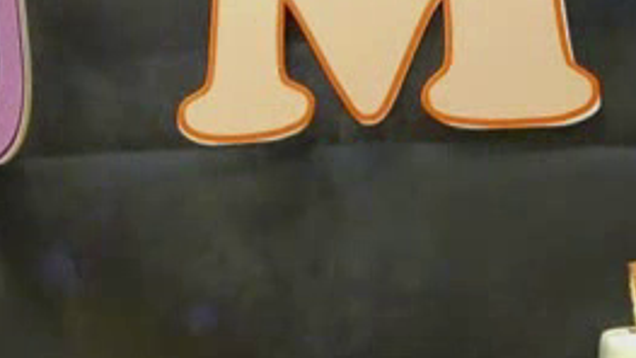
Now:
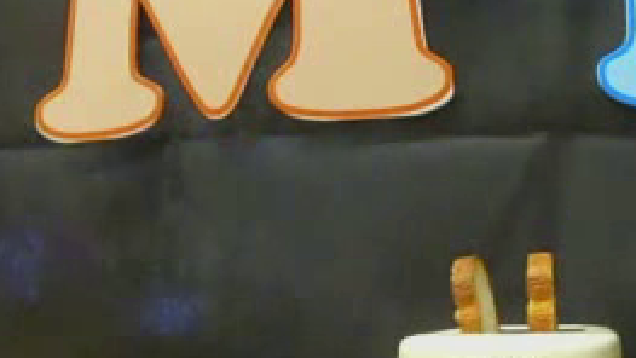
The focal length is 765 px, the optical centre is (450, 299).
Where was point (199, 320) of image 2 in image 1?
[348, 323]
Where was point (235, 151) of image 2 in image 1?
[384, 156]
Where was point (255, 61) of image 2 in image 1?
[407, 69]
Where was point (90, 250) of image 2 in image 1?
[231, 254]
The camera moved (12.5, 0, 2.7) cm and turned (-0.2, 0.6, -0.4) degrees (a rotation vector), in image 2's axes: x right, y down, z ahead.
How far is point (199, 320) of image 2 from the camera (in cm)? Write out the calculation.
Same point in image 1: (348, 323)
Lens distortion: too large to triangulate
Estimated depth ≈ 66.3 cm
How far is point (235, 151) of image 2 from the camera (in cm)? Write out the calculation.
Same point in image 1: (384, 156)
Lens distortion: too large to triangulate
Estimated depth ≈ 63.3 cm
